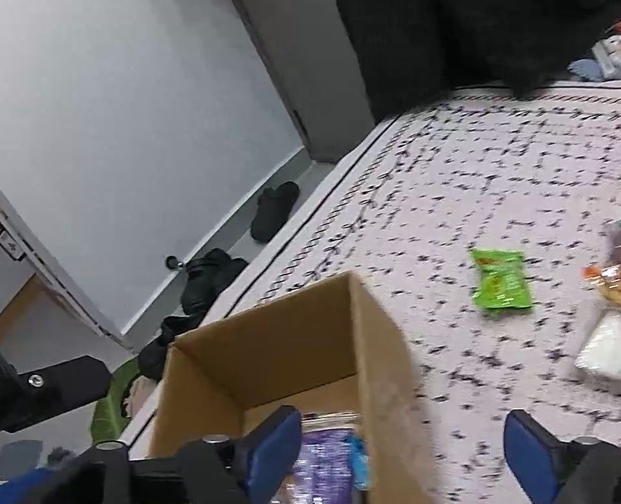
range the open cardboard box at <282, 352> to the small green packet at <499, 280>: 16.4 centimetres
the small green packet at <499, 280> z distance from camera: 33.4 centimetres
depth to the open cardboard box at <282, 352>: 34.3 centimetres
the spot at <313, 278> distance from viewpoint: 47.2 centimetres
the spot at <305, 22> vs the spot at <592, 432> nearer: the spot at <592, 432>
